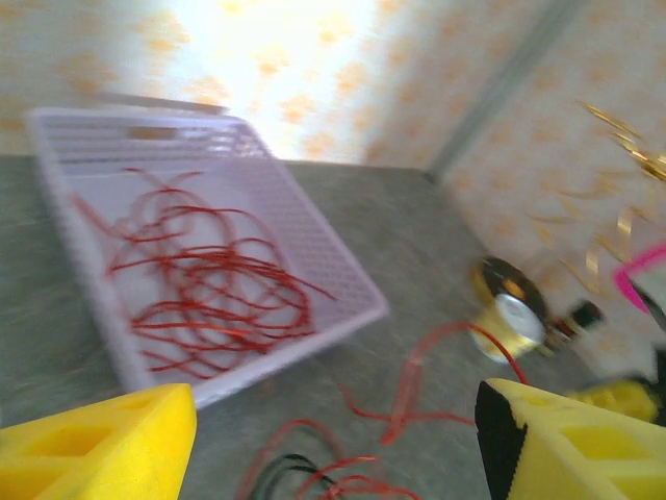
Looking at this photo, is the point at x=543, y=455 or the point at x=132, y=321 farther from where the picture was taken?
That would be the point at x=132, y=321.
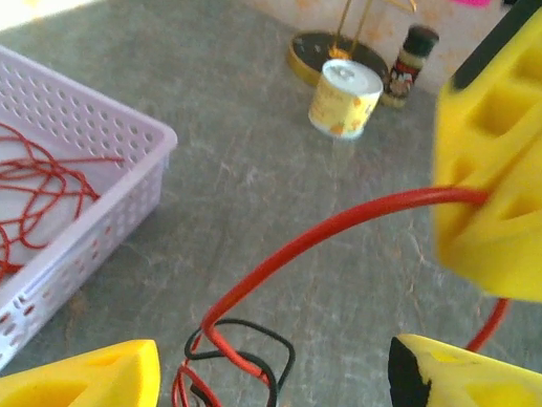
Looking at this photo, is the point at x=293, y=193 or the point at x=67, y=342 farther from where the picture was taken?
That would be the point at x=293, y=193.
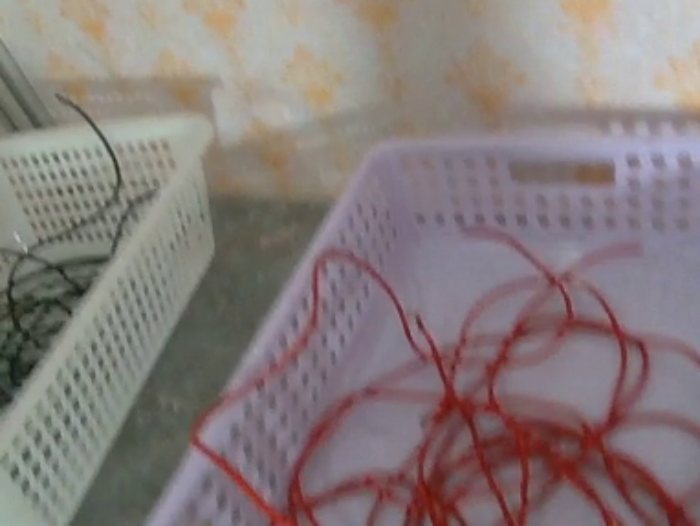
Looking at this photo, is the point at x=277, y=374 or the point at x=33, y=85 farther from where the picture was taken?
That would be the point at x=33, y=85.
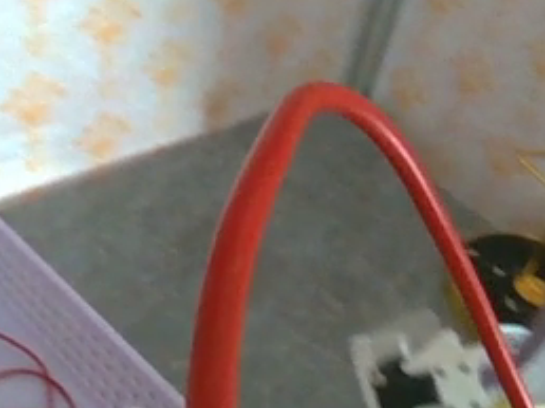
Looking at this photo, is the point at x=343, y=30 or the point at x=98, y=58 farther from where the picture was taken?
That would be the point at x=343, y=30.
